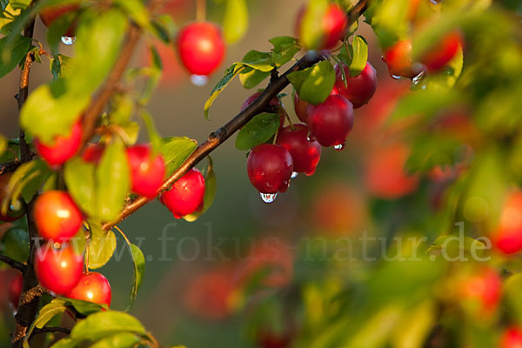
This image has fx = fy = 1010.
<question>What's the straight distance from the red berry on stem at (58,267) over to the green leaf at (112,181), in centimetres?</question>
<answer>8.5</answer>
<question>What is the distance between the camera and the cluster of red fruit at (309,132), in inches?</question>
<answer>22.1</answer>
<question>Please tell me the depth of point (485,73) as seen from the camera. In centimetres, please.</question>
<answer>39.8</answer>
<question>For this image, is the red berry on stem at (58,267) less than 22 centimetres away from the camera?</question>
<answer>no</answer>
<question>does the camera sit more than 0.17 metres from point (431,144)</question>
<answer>yes</answer>
